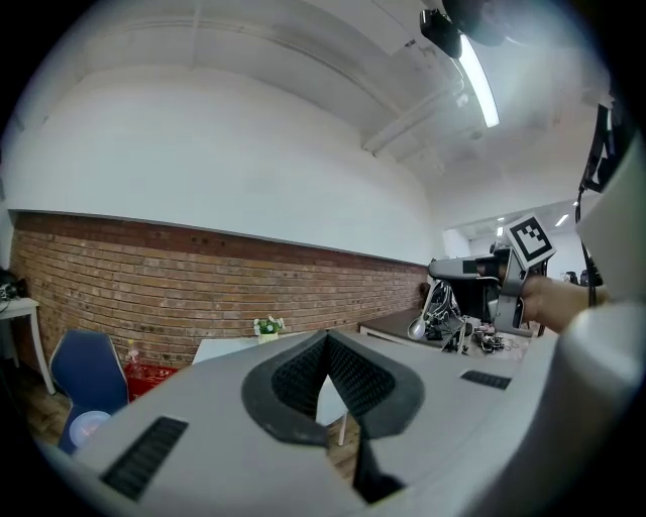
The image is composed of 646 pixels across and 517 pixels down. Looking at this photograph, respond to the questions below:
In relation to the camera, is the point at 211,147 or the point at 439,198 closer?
the point at 211,147

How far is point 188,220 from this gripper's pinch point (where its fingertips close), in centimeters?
96.9

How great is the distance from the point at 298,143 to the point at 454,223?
8.919 feet

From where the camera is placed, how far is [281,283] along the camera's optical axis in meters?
1.063

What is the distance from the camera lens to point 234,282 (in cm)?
90.0

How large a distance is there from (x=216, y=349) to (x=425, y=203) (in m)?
3.415

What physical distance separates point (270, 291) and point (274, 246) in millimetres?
317

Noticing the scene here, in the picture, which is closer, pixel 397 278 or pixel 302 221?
pixel 302 221

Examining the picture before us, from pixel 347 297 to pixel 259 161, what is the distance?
1.318 m

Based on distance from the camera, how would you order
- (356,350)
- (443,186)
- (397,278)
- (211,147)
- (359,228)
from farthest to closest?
(443,186) > (397,278) > (359,228) > (211,147) > (356,350)

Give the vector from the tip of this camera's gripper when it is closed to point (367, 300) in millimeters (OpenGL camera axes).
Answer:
(465, -394, -1391)

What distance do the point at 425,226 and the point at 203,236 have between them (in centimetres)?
290.5

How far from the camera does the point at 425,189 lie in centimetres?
258.3

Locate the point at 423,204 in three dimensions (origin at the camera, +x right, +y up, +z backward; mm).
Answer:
(1827, 949, -2370)

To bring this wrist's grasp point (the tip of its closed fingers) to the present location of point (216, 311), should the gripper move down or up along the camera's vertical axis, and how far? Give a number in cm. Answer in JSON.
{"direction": "down", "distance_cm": 28.8}

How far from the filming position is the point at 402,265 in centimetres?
192.2

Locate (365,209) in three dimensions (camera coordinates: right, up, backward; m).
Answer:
(0.434, 0.470, -1.435)

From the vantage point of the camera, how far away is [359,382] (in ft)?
0.229

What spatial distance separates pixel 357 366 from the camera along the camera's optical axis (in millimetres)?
73

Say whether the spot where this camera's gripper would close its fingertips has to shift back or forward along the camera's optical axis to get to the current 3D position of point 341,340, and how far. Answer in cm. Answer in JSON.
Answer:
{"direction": "back", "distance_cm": 2.0}

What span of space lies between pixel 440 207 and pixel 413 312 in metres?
2.047

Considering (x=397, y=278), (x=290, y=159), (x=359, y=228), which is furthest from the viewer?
(x=397, y=278)

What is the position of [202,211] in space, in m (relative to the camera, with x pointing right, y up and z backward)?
(-0.678, 0.259, -0.716)

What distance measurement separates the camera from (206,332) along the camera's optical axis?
2.486ft

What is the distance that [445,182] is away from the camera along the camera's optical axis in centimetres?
226.8

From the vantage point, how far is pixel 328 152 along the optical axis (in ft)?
4.180

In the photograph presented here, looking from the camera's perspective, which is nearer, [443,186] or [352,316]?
[352,316]
